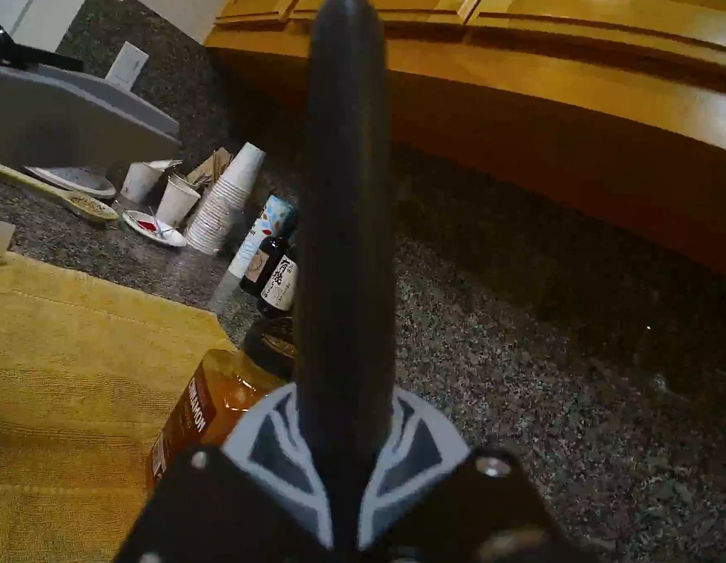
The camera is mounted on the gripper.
Query: From point (249, 312), how far is point (568, 436) in cm?
Result: 59.0 centimetres
Query: From point (146, 20), how far is the serving spoon @ (90, 208) in cm?
Result: 55.6 centimetres
Query: From point (99, 435), how far is point (26, 416) in cm?
Result: 6.0 centimetres
Query: From point (403, 306), how far is point (80, 6) in cm?
Result: 103.3 centimetres
Query: does the serving spoon @ (90, 208) sit closer to the lens than point (99, 435) does
Result: No
Query: Which one's nearer, point (26, 416) or point (249, 312)?
Result: Point (26, 416)
